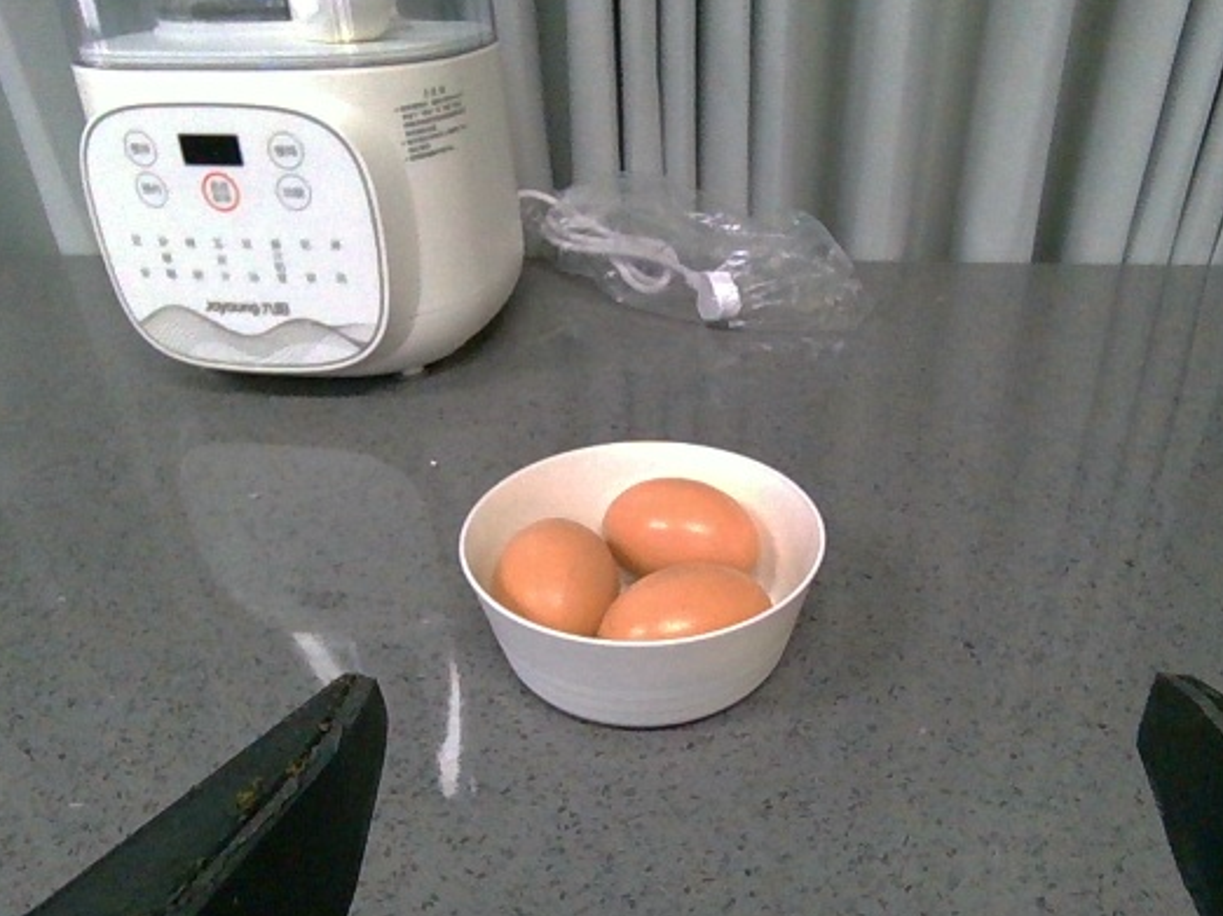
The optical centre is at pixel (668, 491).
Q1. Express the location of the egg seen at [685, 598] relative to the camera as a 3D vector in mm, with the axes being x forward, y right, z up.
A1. (280, 5, -32)

